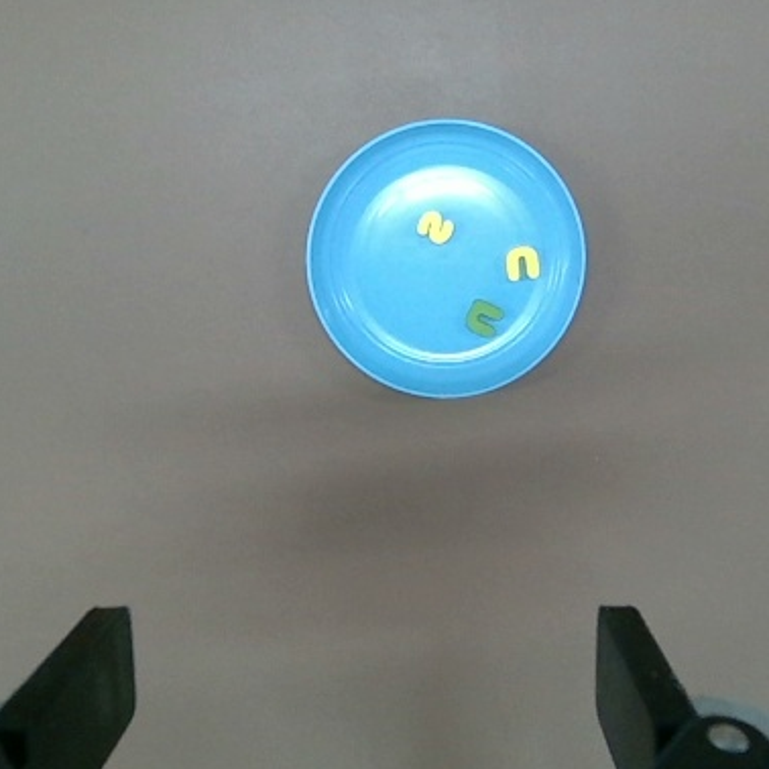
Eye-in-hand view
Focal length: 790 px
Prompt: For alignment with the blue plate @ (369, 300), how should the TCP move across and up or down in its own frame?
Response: 26 mm left, then 45 mm up.

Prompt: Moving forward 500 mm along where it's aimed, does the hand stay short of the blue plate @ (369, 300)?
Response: No.

